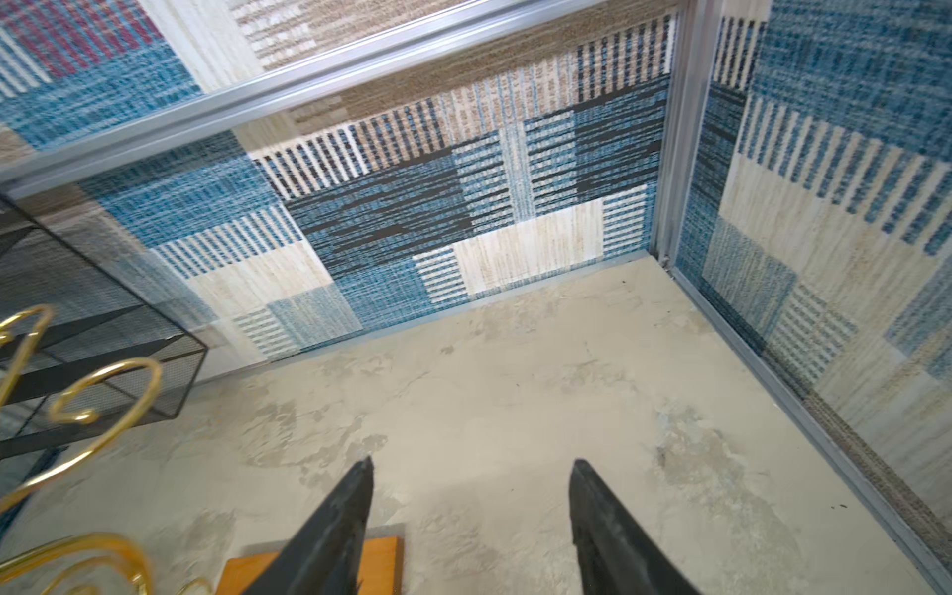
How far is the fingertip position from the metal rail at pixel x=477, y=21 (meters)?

0.357 m

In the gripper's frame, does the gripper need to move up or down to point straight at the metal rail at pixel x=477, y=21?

up

